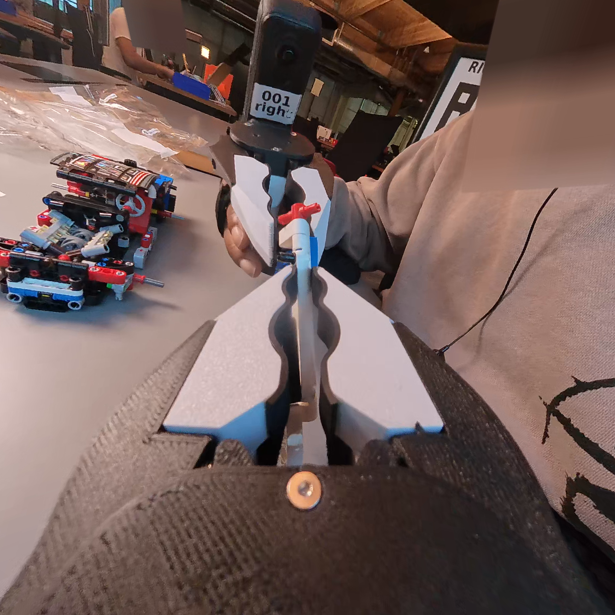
**Question:** I want to know how far point (296, 124) is from the camera. Use centimeters.
**Answer:** 393.3 cm

**Question:** For point (271, 408) and point (117, 317), whose distance to the camera is larger?
**Answer:** point (117, 317)

**Question:** i need the depth for point (219, 423)
Use centimeters.
**Answer:** 6.6 cm

**Question:** how far away is point (147, 275) from the camera in this shot
Use centimeters.
**Answer:** 26.6 cm

**Question:** does point (95, 485) sit further than 2 cm away from the lens
**Answer:** yes

**Question:** What's the camera depth reading for point (115, 105), in centimeters?
**Answer:** 51.1 cm

**Question:** What's the straight distance from point (296, 124) over to point (271, 408), in centimeters?
**Answer:** 467.5 cm

